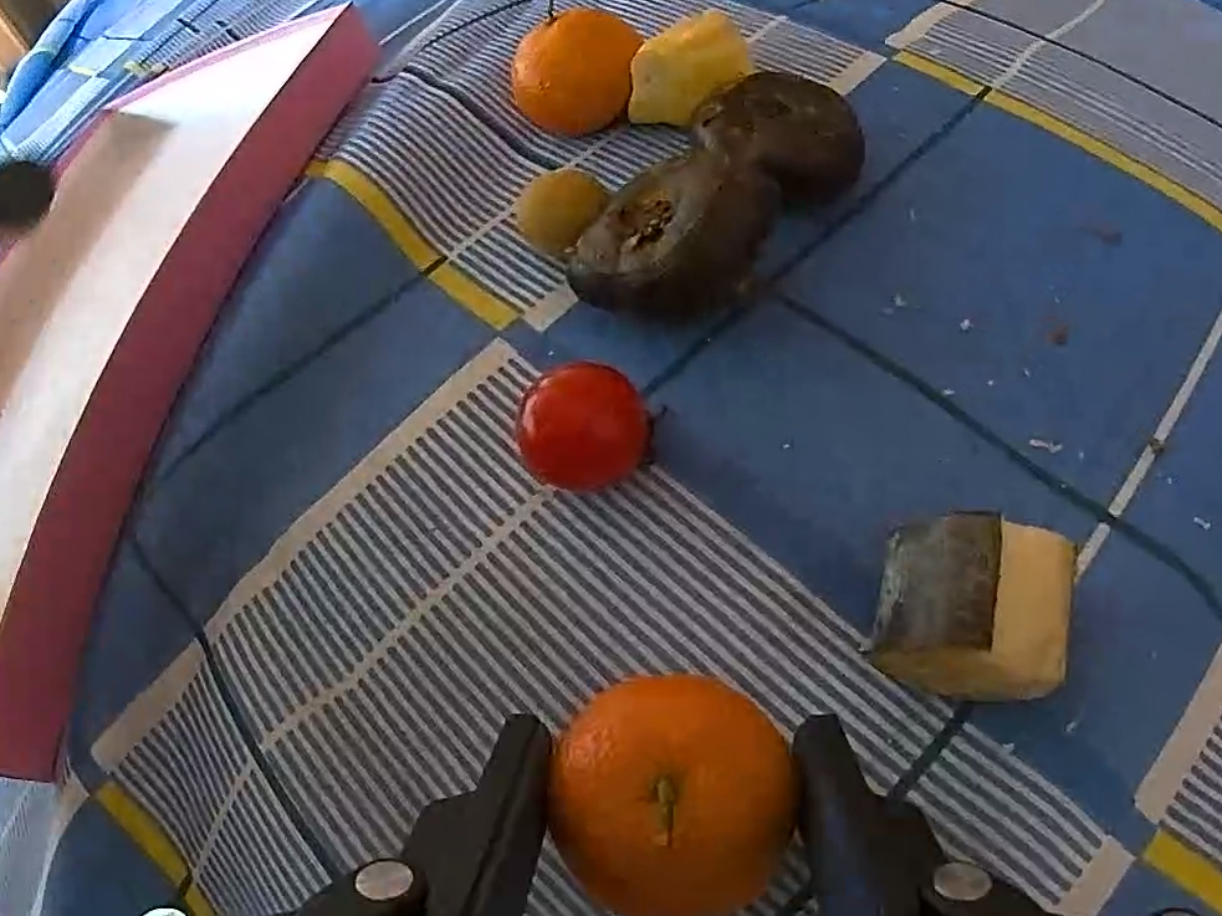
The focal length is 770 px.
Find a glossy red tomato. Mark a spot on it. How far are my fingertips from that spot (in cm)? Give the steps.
Where the fingertips would meet: at (677, 741), depth ≈ 12.9 cm
Glossy red tomato: at (584, 425), depth ≈ 14.4 cm
Ahead = object depth − fingertip depth = 14.4 − 12.9 = 1.5 cm
Right of the fingertips ≈ -1.8 cm
Down from the fingertips ≈ -5.6 cm
Total distance = √(ahead² + right² + down²) = √(1.5² + (-1.8)² + (-5.6)²) = 6.1 cm
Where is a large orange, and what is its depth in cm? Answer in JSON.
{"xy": [675, 796], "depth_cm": 9.9}
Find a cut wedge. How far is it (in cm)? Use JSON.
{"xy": [973, 605], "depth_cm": 10.6}
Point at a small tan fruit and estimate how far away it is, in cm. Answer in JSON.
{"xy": [563, 208], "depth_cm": 17.3}
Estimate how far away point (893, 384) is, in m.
0.159
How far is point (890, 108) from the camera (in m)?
0.197
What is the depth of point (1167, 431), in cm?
14.3
